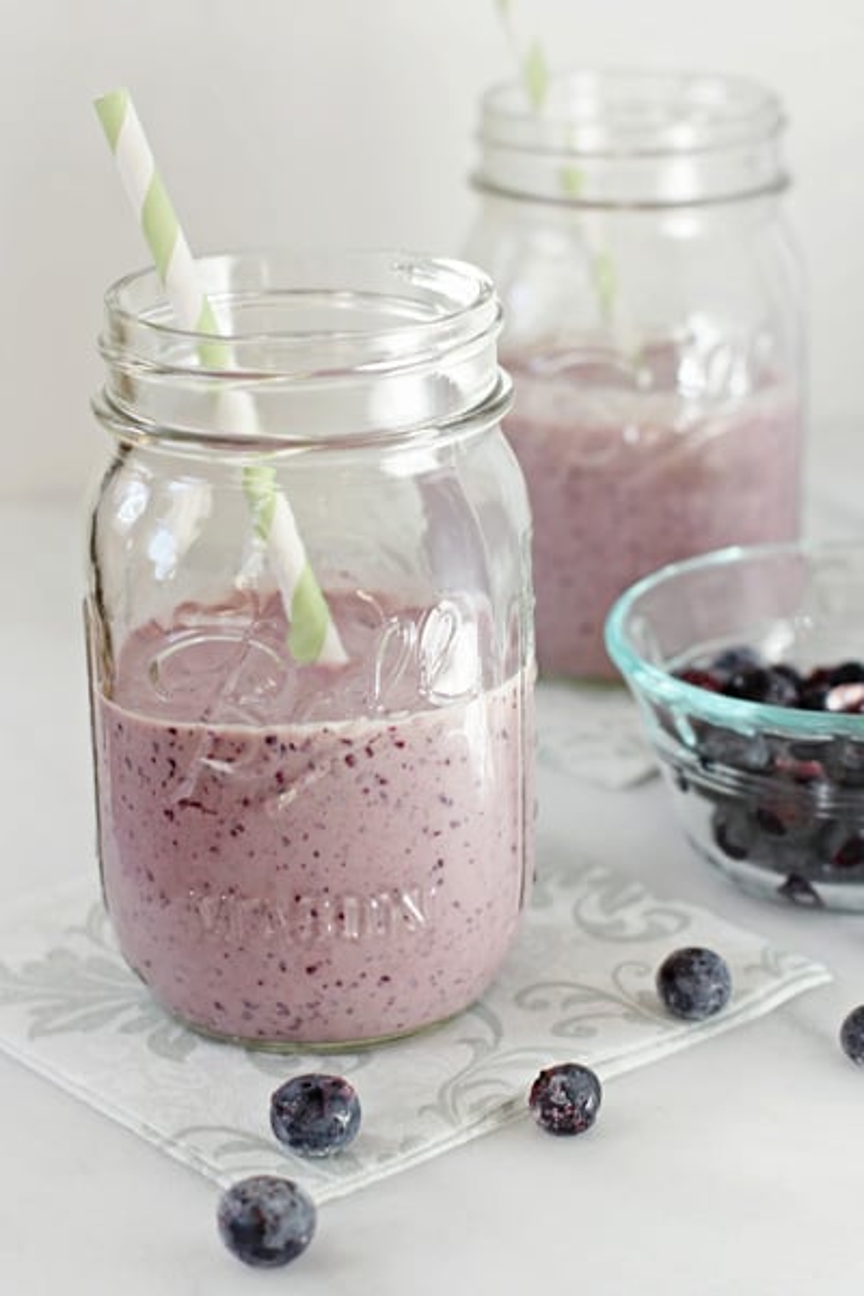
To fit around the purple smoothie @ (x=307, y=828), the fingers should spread 8 centimetres.
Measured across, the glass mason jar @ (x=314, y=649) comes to 8 centimetres.
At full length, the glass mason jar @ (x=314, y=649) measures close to 14 centimetres.
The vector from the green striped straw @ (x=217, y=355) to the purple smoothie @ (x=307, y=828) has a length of 8 centimetres.
